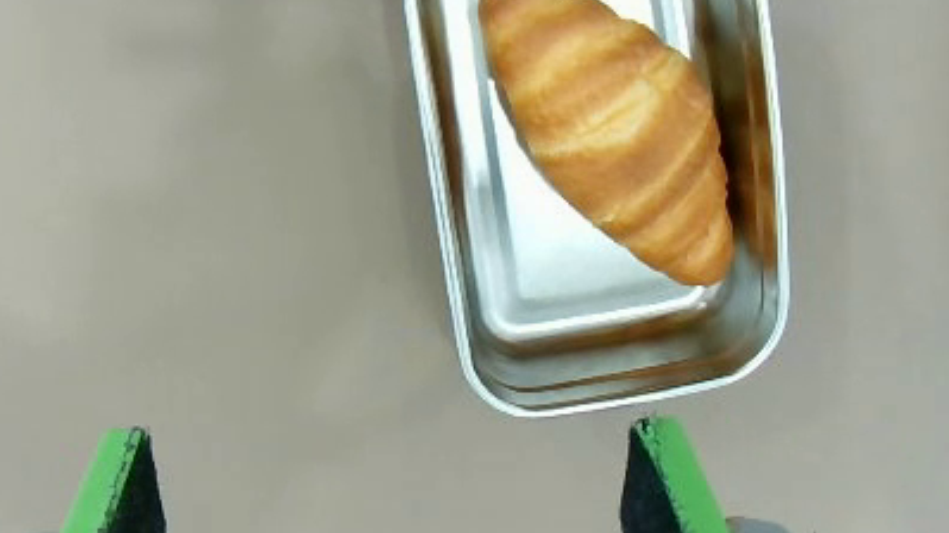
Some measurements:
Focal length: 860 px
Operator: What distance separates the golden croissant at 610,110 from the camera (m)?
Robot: From the viewpoint of this photo, the golden croissant at 610,110 is 0.293 m away.
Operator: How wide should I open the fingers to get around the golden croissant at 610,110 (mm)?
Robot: The span of the golden croissant at 610,110 from edge to edge is 68 mm.
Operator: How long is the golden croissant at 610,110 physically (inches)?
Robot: The longest visible dimension of the golden croissant at 610,110 is 4.8 in.
